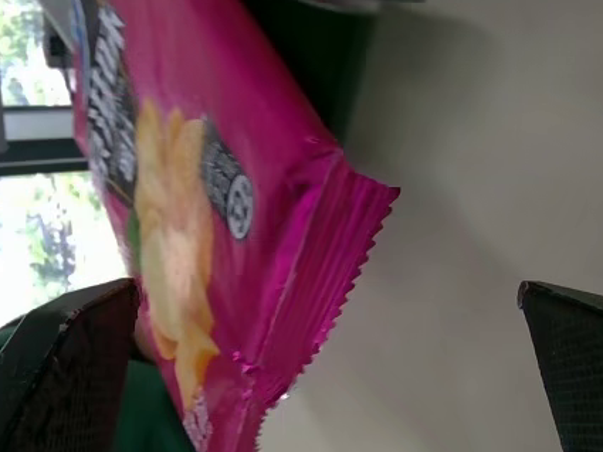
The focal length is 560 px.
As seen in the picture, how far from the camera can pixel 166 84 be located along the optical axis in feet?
0.454

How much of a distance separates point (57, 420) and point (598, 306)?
76 millimetres

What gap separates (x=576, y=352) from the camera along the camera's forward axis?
87 millimetres

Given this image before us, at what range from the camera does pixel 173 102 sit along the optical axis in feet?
0.457

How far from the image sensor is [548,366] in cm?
9.6

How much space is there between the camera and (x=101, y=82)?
190mm

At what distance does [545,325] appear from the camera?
0.321 ft

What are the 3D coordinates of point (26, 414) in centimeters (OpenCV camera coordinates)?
(-3.0, 2.0, 5.8)

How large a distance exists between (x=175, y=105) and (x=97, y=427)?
0.280 feet

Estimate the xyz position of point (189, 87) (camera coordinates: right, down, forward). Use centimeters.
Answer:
(-2.7, -3.4, 13.7)

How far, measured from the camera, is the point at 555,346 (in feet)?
0.307

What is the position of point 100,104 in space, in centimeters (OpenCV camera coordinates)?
(-7.6, -4.6, 21.1)

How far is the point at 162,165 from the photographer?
0.170 m

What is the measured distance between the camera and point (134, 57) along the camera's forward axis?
6.18 inches
